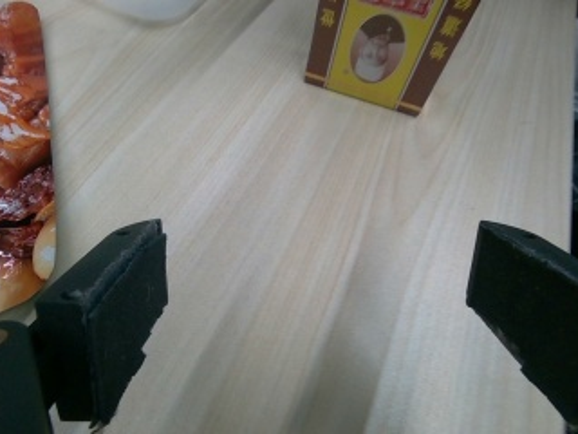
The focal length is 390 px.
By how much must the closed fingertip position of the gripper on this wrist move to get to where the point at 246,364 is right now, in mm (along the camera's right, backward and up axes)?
(-22, -12, -40)

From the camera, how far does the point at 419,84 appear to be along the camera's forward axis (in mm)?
179

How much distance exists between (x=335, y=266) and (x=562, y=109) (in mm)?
163

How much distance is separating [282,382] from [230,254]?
48 mm

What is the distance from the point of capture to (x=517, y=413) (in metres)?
0.128

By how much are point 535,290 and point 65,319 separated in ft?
0.262

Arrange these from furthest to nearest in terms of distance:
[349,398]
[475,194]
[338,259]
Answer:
[475,194], [338,259], [349,398]

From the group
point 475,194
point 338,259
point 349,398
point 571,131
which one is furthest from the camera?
point 571,131

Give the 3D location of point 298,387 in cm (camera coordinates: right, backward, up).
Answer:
(0.3, -12.4, -5.4)

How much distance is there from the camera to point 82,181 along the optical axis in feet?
0.500

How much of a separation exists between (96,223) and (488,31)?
24.5 centimetres

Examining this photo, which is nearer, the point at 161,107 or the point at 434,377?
the point at 434,377

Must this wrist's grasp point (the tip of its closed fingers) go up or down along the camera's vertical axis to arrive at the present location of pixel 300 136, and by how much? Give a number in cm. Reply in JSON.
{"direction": "up", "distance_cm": 4.4}

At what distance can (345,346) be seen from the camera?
0.133 metres

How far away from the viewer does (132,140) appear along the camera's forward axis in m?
0.166

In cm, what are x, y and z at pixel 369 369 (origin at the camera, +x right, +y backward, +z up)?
(2.6, -12.9, -5.0)

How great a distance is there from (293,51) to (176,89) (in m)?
0.066

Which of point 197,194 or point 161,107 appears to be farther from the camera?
point 161,107

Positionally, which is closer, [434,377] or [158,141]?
[434,377]

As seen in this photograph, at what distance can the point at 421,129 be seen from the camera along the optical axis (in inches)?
7.47

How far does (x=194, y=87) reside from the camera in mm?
186

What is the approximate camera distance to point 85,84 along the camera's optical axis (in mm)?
178

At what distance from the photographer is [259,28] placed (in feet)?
0.704

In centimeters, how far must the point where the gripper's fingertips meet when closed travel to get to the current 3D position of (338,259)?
3.8

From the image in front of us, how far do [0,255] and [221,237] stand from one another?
71mm

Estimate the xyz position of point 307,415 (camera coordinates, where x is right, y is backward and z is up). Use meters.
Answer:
(0.006, -0.120, -0.061)

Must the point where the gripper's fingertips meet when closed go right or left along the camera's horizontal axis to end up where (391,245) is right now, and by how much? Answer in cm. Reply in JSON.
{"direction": "right", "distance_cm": 3.2}
